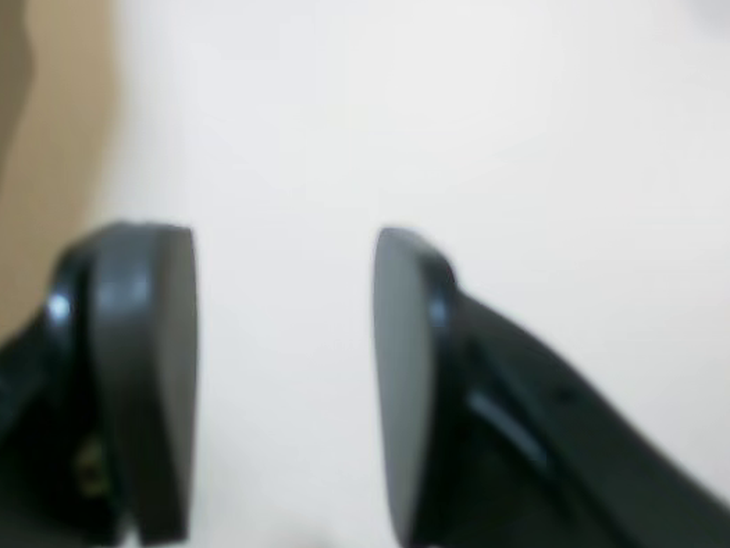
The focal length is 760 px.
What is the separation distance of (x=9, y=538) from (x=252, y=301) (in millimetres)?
113

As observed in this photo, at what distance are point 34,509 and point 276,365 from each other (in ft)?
0.35

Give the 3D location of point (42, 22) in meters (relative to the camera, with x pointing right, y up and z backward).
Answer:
(-0.074, 0.058, -0.173)

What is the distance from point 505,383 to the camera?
0.08 m

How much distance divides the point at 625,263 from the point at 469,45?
0.07 meters

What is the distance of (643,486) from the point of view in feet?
0.22

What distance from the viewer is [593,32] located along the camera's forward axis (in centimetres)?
22.3

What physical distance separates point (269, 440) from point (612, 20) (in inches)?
5.87

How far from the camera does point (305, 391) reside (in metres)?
0.18

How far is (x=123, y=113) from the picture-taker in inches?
6.96

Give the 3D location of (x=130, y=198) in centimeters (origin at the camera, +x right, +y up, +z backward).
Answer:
(-5.5, 1.8, -17.4)

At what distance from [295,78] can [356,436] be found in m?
0.09

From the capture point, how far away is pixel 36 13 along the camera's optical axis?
0.568 feet

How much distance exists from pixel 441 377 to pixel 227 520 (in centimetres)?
10.6

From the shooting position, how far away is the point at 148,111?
17.9 cm

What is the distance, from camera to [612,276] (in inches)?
8.47

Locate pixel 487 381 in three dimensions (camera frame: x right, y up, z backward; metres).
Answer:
(0.013, -0.012, -0.083)

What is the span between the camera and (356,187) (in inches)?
7.61
